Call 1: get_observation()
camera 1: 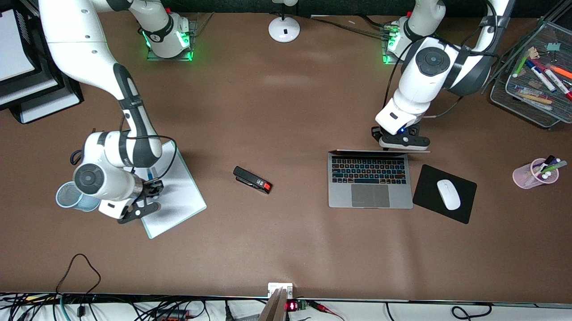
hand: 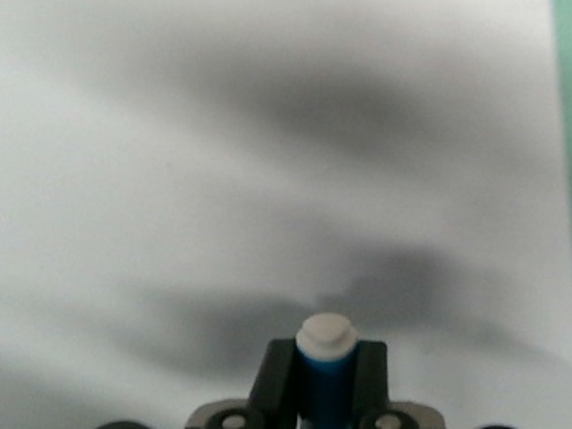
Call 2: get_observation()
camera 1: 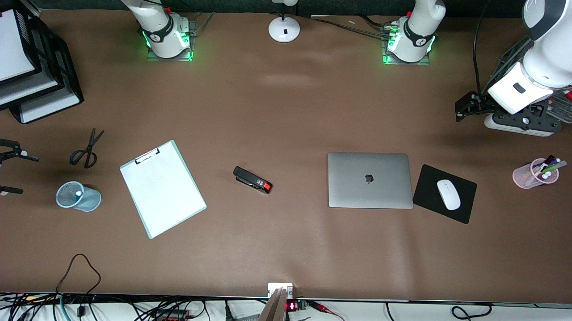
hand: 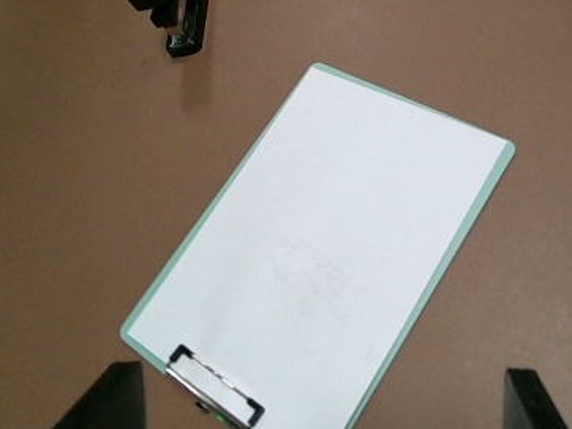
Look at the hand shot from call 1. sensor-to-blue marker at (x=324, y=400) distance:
15.2 cm
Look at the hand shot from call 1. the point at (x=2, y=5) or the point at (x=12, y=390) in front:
the point at (x=2, y=5)
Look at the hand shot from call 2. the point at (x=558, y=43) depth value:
50.4 cm
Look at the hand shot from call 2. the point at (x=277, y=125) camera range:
58.8 cm
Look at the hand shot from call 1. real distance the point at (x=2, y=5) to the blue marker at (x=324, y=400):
15.3 cm
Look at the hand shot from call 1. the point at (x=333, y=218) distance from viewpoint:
20.2 cm
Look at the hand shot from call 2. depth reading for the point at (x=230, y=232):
56.0 cm
